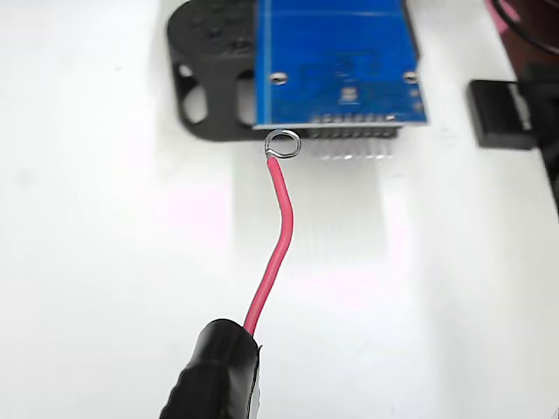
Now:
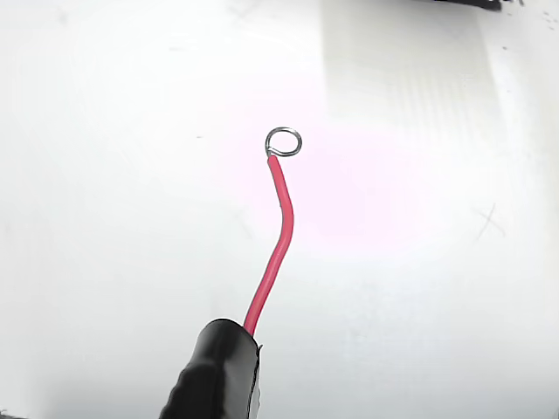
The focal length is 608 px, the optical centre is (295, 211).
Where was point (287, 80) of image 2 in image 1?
[205, 233]
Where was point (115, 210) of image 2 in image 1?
[81, 350]
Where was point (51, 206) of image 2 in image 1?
[32, 347]
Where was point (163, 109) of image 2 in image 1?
[109, 265]
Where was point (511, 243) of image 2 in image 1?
[395, 354]
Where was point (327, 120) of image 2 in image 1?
[238, 266]
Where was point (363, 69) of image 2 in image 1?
[268, 216]
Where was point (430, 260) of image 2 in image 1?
[323, 375]
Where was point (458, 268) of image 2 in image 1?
[347, 380]
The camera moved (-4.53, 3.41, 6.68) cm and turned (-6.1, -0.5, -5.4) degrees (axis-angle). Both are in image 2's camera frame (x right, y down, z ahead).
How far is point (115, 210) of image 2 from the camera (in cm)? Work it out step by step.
In image 1: (81, 350)
Lens distortion: too large to triangulate
Depth ~ 25.2 cm
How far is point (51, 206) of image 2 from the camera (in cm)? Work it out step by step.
In image 1: (32, 347)
Lens distortion: too large to triangulate
Depth ~ 25.2 cm
